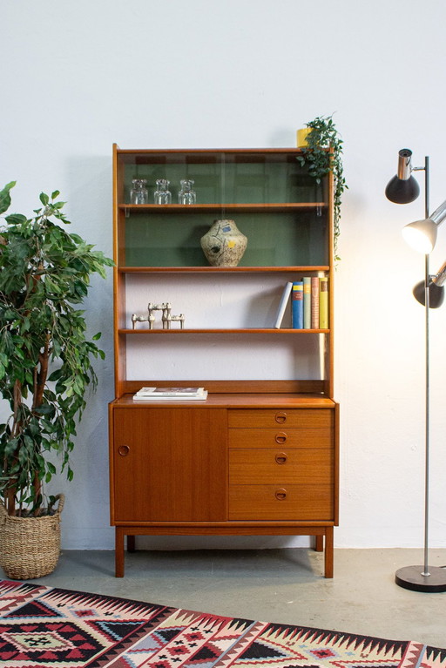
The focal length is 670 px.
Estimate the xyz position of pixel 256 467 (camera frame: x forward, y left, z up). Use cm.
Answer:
(325, -16, -64)

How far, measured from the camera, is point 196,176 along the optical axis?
11.5 ft

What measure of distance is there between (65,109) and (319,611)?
112 inches

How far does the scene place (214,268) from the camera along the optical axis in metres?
3.45

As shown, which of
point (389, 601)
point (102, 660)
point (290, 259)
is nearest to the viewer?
point (102, 660)

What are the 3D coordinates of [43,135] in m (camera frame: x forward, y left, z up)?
(3.71, 0.99, 1.09)

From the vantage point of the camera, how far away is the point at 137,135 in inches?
145

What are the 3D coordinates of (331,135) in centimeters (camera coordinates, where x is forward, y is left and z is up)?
(358, -58, 105)

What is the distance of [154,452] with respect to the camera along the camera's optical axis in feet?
10.6

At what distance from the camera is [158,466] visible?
3246 mm

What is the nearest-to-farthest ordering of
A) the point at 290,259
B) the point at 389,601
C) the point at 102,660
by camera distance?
the point at 102,660 < the point at 389,601 < the point at 290,259

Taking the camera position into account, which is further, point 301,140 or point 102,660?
point 301,140

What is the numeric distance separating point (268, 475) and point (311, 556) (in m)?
0.63

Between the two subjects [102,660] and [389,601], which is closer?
[102,660]

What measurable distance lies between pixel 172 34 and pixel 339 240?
4.76 feet

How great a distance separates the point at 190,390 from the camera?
3.45 metres

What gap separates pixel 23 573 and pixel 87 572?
0.31 meters

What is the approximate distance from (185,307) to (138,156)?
838mm

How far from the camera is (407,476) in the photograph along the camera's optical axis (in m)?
3.71

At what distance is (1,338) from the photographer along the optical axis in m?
2.94

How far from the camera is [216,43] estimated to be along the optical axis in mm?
3676

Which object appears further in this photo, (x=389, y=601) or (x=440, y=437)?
(x=440, y=437)

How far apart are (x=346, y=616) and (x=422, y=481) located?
1.13m
